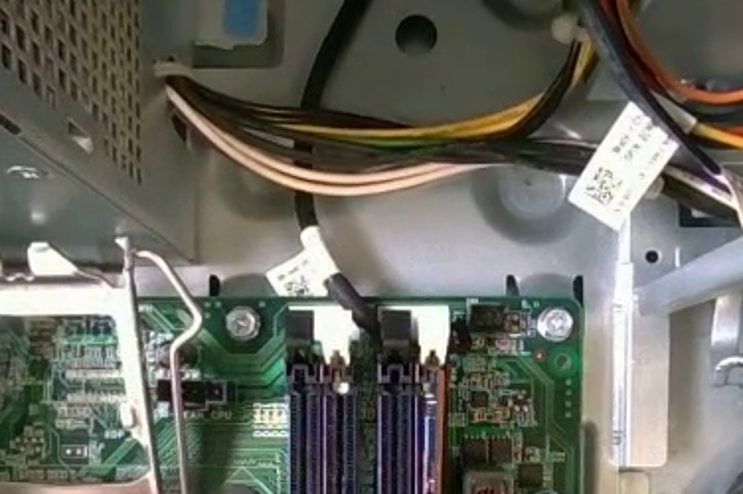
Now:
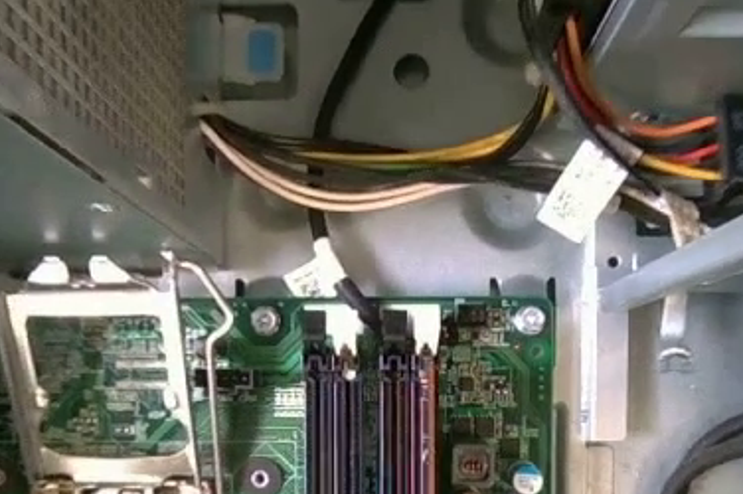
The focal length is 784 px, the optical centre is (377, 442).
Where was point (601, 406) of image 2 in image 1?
[637, 425]
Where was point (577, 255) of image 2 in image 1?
[610, 250]
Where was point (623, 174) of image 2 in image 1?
[673, 147]
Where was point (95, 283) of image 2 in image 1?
[35, 276]
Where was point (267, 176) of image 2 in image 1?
[246, 153]
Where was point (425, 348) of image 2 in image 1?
[432, 356]
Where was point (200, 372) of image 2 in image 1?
[164, 384]
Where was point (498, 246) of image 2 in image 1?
[517, 239]
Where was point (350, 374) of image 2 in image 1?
[343, 387]
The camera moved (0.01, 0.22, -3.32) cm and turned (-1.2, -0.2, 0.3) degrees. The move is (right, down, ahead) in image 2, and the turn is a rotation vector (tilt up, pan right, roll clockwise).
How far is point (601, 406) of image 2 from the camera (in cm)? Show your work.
In image 1: (637, 425)
Lens distortion: small
Corrected for the turn = (637, 425) rotated by (1.2, 0.2, -0.3) degrees = (640, 407)
Parallax in x = 640 - 601 = 39 px
Pixels from centre = 640 - 377 = 263 px
Depth = (focal length * move right - pixels from centre * move ahead) / parallax = (784 * 0.01 - 263 * (-3.32)) / 39 = (7.84 - (-873.16)) / 39 = 881 / 39 = 22.6 cm
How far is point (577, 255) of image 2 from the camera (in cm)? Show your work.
In image 1: (610, 250)
Lens distortion: small
Corrected for the turn = (610, 250) rotated by (1.2, 0.2, -0.3) degrees = (613, 231)
Parallax in x = 613 - 577 = 36 px
Pixels from centre = 613 - 377 = 236 px
Depth = (focal length * move right - pixels from centre * move ahead) / parallax = (784 * 0.01 - 236 * (-3.32)) / 36 = (7.84 - (-783.52)) / 36 = 791.36 / 36 = 22.0 cm
